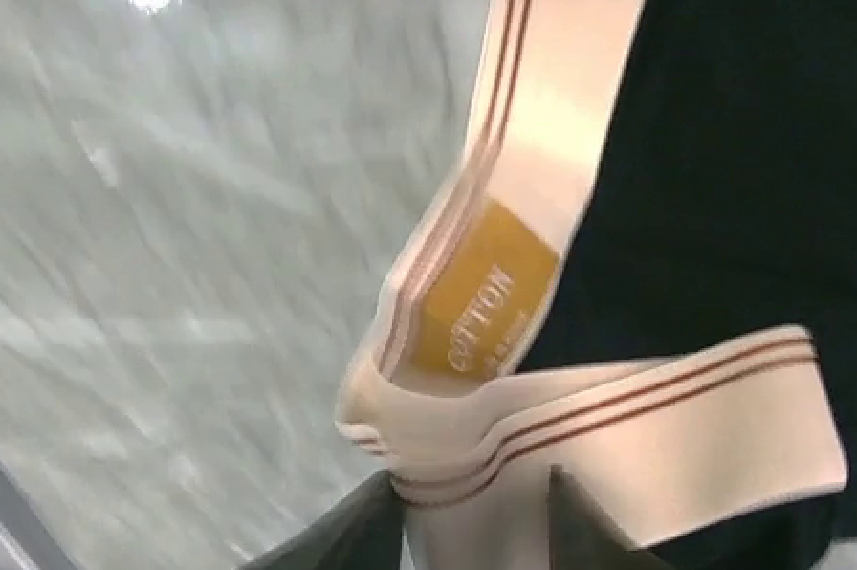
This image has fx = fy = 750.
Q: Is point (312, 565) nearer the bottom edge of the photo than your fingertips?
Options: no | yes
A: yes
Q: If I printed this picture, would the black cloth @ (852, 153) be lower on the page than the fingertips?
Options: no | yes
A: no
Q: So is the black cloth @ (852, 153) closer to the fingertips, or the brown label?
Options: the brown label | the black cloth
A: the brown label
